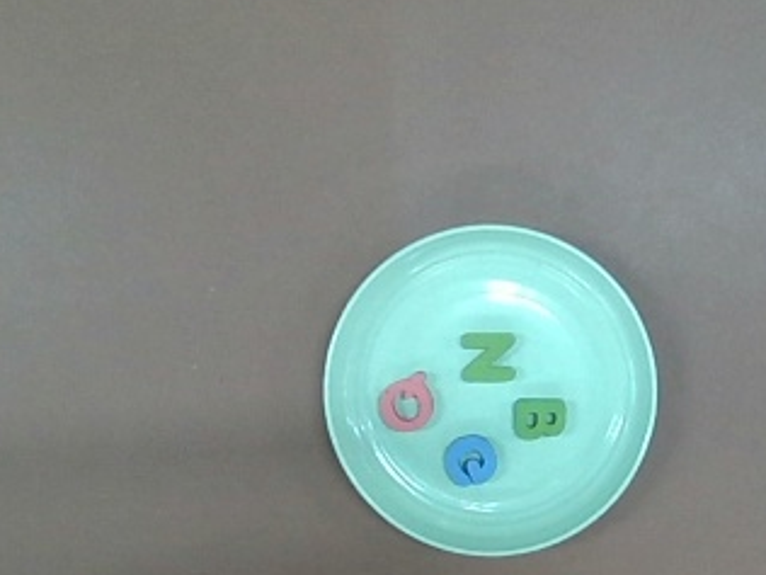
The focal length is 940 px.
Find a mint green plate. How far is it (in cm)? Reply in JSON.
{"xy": [488, 367], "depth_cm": 57.7}
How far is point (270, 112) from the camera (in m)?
0.562
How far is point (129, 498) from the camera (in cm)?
60.1
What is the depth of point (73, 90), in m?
0.563
